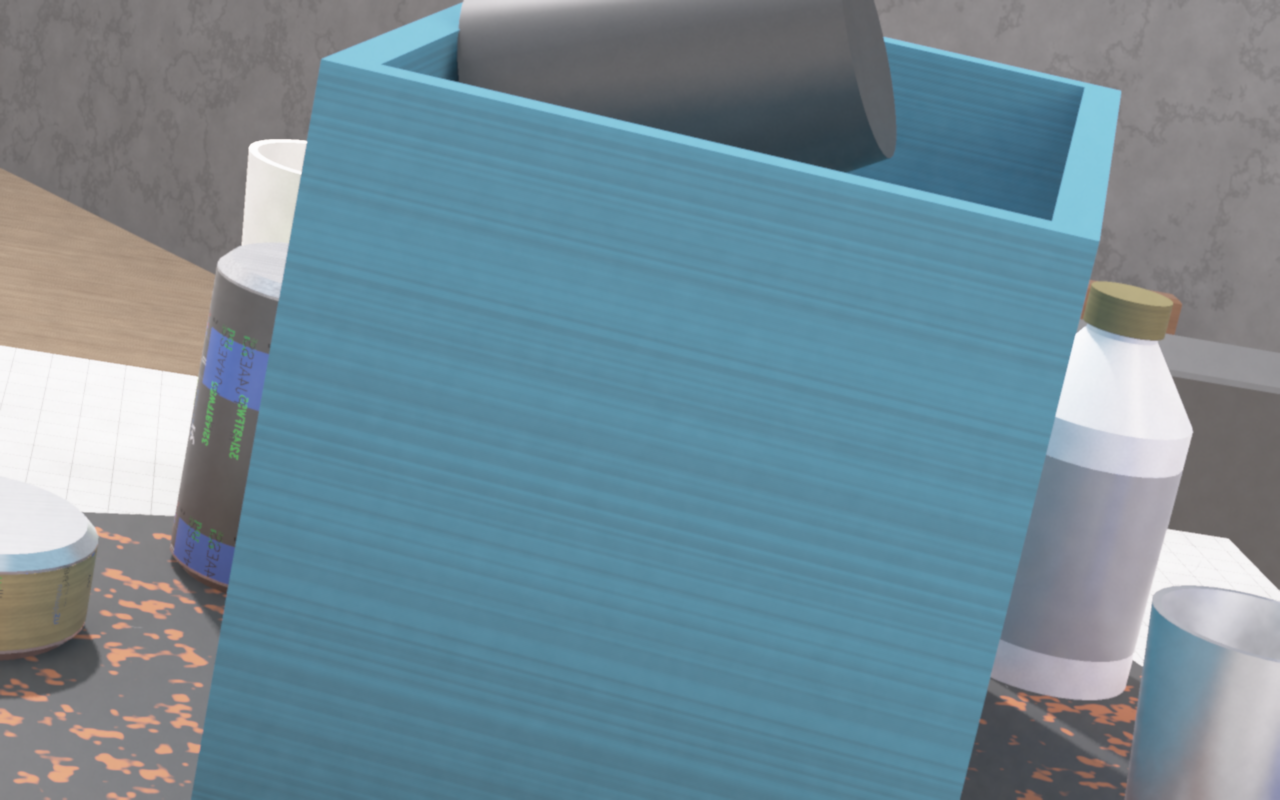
The spot at 125,83 is more remote from the camera than the spot at 494,573 by 4.162 m.
The depth at the bottle at 1098,505 is 1.042 m.
The spot at 544,314 lies at roughly 0.744 m from the camera.
The distance from the bottle at 1098,505 to the spot at 1100,518 is 0.005 m.
Between the spot at 1093,289 and the spot at 551,571, the one lying at greater depth is the spot at 1093,289.
